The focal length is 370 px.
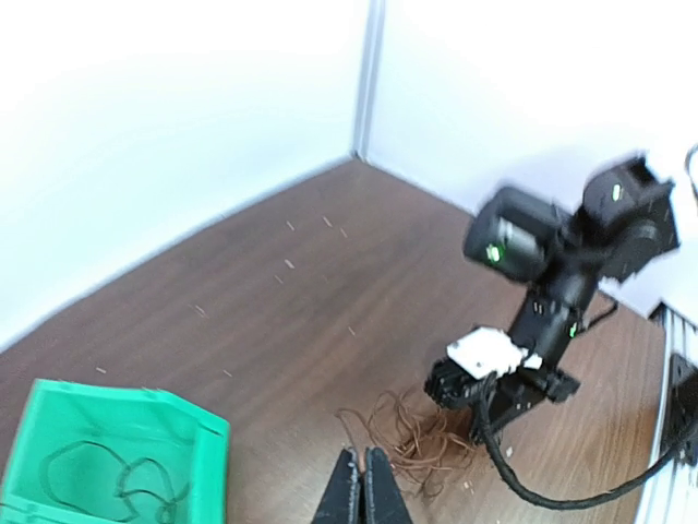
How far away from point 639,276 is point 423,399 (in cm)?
48.4

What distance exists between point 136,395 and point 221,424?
79 millimetres

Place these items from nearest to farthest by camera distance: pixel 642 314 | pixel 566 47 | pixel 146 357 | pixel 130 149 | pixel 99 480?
pixel 99 480 < pixel 146 357 < pixel 130 149 < pixel 566 47 < pixel 642 314

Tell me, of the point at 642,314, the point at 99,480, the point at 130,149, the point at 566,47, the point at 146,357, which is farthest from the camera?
the point at 642,314

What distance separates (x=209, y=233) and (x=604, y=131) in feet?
2.091

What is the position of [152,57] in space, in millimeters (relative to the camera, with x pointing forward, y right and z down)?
(358, -259, -271)

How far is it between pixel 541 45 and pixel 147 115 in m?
0.591

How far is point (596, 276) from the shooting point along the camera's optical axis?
253mm

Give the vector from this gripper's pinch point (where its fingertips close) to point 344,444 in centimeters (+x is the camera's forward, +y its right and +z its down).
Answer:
(23.0, -1.4, 11.0)

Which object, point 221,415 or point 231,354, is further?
point 231,354

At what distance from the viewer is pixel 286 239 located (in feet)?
1.741

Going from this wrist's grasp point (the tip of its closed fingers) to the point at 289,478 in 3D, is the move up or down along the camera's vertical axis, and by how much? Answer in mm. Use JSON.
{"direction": "down", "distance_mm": 132}

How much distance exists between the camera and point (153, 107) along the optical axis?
0.399 meters

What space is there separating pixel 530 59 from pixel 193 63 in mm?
511

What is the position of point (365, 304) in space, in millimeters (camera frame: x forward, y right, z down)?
(458, 10, 39)

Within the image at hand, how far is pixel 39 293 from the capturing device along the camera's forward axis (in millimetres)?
372

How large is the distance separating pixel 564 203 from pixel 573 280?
14.96 inches

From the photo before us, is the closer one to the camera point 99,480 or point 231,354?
point 99,480

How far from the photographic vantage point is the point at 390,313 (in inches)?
17.68

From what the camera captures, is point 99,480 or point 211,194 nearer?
point 99,480

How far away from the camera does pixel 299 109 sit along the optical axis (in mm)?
613

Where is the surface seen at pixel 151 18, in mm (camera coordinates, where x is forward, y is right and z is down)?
(324, -252, -310)

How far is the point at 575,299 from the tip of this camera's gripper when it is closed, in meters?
0.244

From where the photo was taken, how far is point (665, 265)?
48.7 cm

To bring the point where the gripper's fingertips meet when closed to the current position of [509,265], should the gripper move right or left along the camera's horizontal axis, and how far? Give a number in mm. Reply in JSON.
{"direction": "right", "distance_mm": 116}

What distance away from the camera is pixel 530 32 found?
1.494 ft

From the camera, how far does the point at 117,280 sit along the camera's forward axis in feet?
1.426
